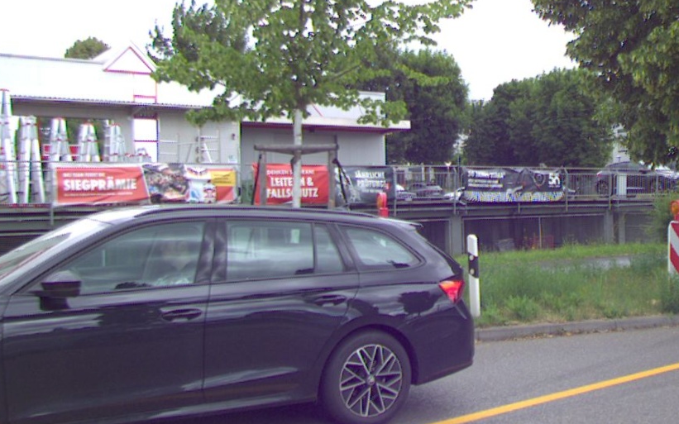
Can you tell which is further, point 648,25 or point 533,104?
point 533,104

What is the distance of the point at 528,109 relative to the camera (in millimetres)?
70359

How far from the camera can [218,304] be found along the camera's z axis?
5.13 m

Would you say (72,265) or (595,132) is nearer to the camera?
(72,265)

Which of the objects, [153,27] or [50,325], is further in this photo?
[153,27]

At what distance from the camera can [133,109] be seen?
38.5 meters

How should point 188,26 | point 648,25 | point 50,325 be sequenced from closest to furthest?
point 50,325 → point 188,26 → point 648,25

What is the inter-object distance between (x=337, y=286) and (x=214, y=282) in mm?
799

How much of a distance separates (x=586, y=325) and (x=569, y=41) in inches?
248

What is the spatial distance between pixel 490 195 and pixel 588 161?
4256 cm

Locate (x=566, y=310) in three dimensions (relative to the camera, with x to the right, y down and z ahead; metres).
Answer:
(2.81, 1.17, 9.93)

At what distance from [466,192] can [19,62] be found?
22808mm

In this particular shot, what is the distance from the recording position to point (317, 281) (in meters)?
5.38

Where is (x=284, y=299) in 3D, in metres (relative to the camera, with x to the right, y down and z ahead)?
(-0.34, 0.53, 5.32)

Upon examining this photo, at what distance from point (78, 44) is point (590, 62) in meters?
49.8

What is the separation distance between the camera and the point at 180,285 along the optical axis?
511 centimetres

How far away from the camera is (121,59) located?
38917 millimetres

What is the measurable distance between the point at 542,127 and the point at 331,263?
62.1 m

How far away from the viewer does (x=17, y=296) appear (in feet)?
15.6

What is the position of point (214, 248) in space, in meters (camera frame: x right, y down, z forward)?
(-0.81, 0.23, 5.60)

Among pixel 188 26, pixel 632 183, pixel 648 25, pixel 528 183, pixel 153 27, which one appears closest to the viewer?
pixel 188 26

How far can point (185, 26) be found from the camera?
9.98 m

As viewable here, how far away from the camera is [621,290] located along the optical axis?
37.0 feet
